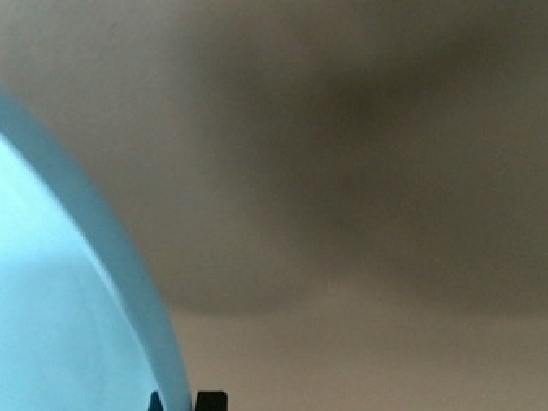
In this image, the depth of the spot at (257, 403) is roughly 39.3 centimetres.
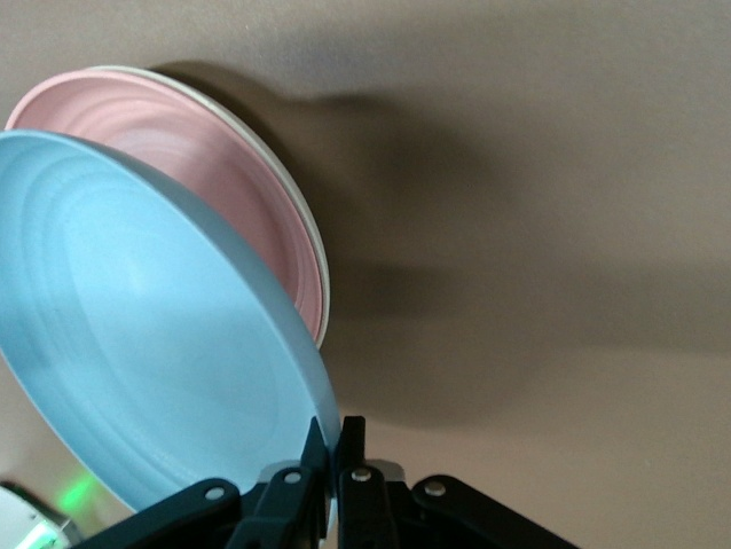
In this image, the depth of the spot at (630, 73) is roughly 15.5 centimetres.
